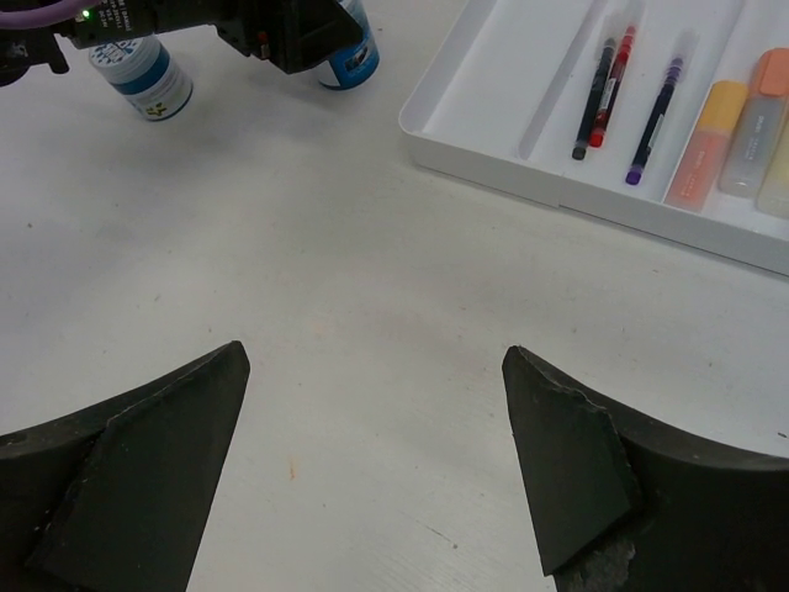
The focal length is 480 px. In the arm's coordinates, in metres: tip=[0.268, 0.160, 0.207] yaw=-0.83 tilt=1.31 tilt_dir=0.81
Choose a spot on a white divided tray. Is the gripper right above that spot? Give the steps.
White divided tray: at (491, 117)
Going straight down, the gripper lands at: (456, 441)
Error right in the image ≈ 0.042 m
Error up in the image ≈ 0.257 m
Image right, in the arm's axes = (cos(yaw), sin(yaw)) = (cos(-0.83), sin(-0.83)) = (0.675, -0.738)
Image up, in the arm's axes = (-sin(yaw), cos(yaw)) = (0.738, 0.675)
Move = error right · image right + error up · image up = 0.042 · (0.675, -0.738) + 0.257 · (0.738, 0.675) = (0.218, 0.142) m
Goal = tip + move = (0.268, 0.160) + (0.218, 0.142) = (0.486, 0.302) m
Length of the move = √(0.218² + 0.142²) = 0.260 m
Lined up (within 0.02 m)? 0.260 ≥ 0.02, so no
